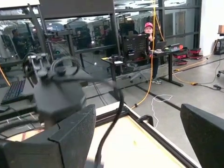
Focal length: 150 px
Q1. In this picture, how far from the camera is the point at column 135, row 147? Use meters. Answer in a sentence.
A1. The distance from the camera to the point at column 135, row 147 is 0.61 m.

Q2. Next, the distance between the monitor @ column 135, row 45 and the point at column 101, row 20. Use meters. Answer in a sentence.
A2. Going straight from the monitor @ column 135, row 45 to the point at column 101, row 20 covers 1.61 m.

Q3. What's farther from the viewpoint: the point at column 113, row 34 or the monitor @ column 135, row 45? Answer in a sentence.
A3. Of the point at column 113, row 34 and the monitor @ column 135, row 45, the more distant from the viewpoint is the point at column 113, row 34.

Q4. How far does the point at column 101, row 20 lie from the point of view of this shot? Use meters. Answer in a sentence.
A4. Seen from the camera, the point at column 101, row 20 lies at a depth of 3.72 m.

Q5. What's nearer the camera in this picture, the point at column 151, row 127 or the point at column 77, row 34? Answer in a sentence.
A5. Of the point at column 151, row 127 and the point at column 77, row 34, the lower depth value goes to the point at column 151, row 127.

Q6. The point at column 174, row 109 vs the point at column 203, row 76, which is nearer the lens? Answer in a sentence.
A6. Out of the point at column 174, row 109 and the point at column 203, row 76, closest to the camera is the point at column 174, row 109.

